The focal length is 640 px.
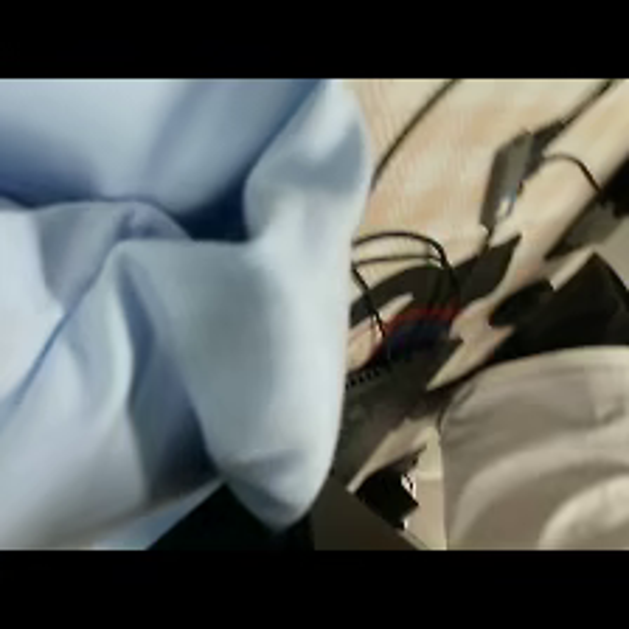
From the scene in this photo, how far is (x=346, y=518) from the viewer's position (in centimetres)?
14.6

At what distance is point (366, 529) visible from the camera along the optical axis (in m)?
0.140
